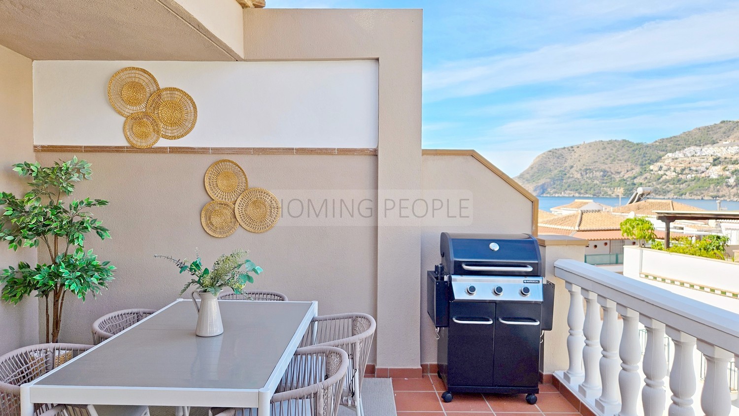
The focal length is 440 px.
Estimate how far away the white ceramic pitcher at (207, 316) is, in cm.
236.3
